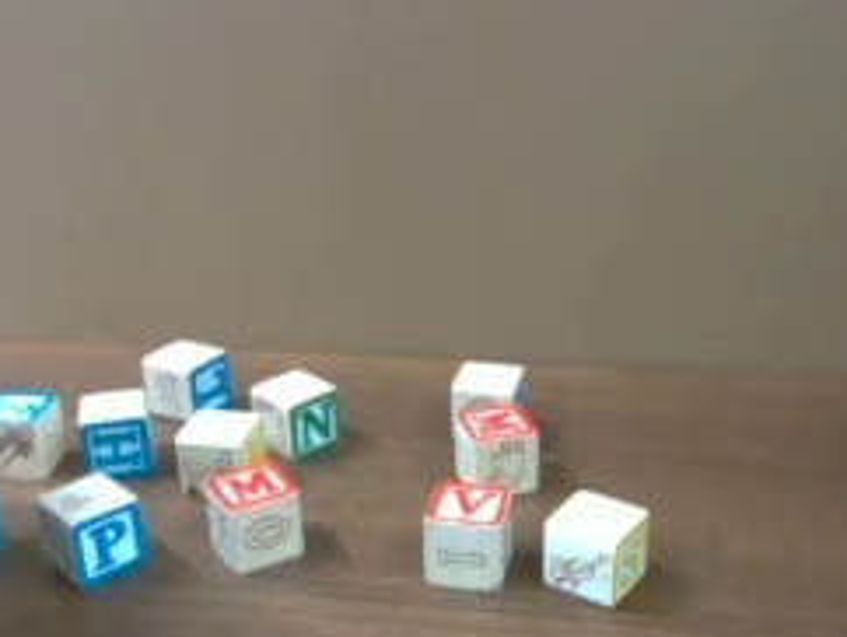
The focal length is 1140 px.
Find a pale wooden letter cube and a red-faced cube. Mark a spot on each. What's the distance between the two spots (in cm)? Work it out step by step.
Pale wooden letter cube: at (593, 530), depth: about 42.6 cm
Red-faced cube: at (498, 442), depth: about 49.2 cm
Gap across the image: about 4.6 cm
Depth gap = 49.2 - 42.6 = 6.6 cm
Distance = sqrt(gap across the image^2 + depth gap^2) = sqrt(4.6^2 + 6.6^2) = 8.0 cm
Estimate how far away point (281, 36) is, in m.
0.573
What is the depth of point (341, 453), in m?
0.538
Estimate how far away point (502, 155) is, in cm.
58.7
